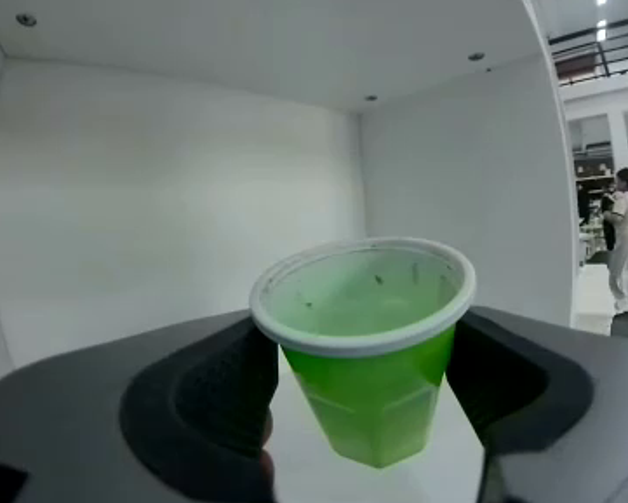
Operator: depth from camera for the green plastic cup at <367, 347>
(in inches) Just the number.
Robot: 2.4
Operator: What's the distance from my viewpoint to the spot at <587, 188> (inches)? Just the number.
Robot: 119.1
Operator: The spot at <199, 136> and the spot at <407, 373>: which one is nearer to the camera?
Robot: spot at <407, 373>
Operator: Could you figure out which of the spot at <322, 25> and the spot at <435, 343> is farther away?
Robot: spot at <322, 25>
